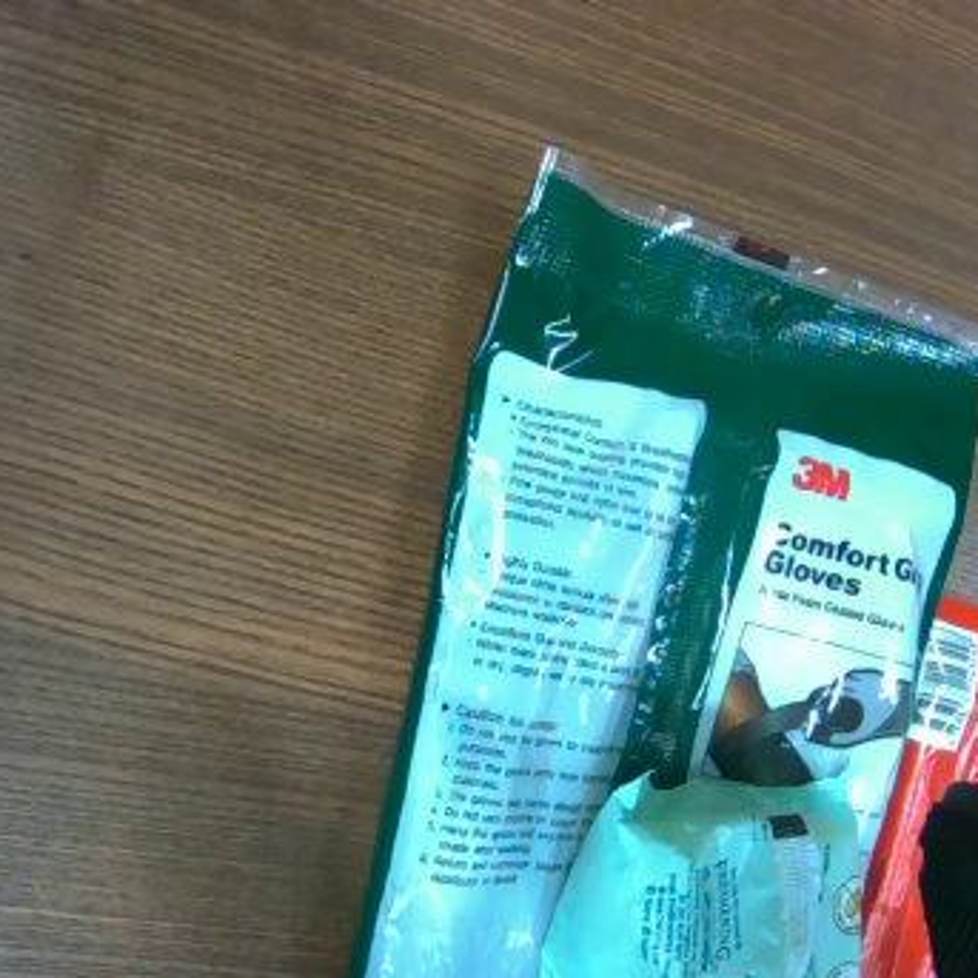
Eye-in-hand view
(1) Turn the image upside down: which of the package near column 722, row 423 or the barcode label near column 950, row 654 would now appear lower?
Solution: the package
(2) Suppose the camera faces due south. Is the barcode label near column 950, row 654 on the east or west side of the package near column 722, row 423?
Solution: west
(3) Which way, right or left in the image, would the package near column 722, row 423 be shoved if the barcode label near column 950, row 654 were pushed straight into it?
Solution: left
